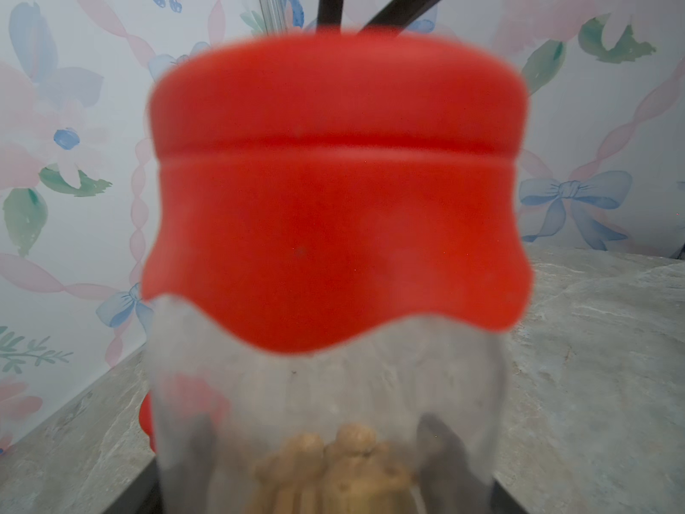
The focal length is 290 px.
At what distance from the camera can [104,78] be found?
16.58 inches

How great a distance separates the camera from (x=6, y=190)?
0.35 metres

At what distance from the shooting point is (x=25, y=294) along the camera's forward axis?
1.232 feet

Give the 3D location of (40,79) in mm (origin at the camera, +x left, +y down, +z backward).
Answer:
(419, -232, -363)

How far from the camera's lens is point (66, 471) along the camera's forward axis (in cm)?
32.2

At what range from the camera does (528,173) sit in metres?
0.55

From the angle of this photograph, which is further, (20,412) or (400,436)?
(20,412)

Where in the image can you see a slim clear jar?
(327, 401)

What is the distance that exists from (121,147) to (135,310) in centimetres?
27.1

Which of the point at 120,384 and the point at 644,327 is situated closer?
the point at 644,327

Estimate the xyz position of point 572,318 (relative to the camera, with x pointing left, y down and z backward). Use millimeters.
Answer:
(-296, 75, -403)

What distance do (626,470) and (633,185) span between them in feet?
1.36

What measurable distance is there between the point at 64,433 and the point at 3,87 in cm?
44.5

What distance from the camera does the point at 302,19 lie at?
630 millimetres

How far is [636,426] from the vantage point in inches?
11.58

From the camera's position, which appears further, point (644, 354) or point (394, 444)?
point (644, 354)

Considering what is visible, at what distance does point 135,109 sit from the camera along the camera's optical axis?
18.12 inches

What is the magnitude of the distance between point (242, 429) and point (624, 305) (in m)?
0.52
